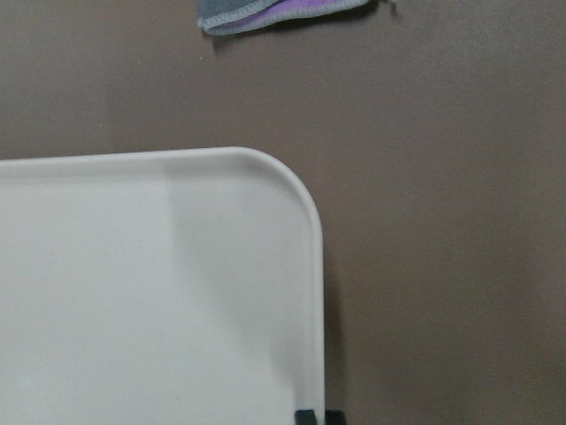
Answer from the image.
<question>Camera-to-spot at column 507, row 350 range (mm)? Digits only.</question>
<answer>229</answer>
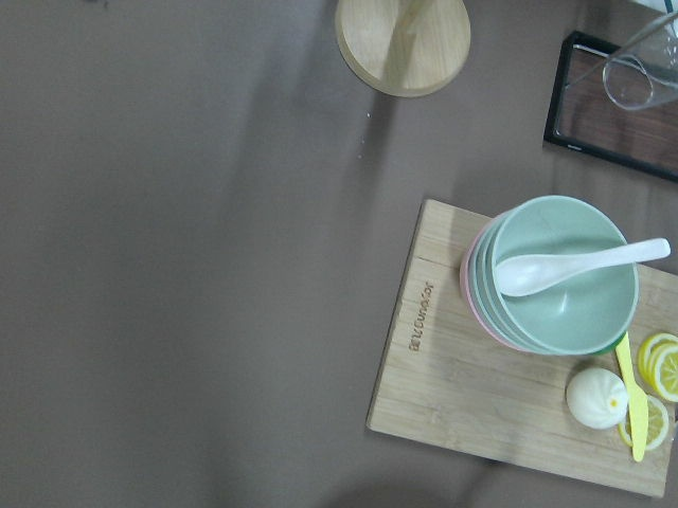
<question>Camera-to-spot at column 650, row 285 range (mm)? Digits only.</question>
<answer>538</answer>
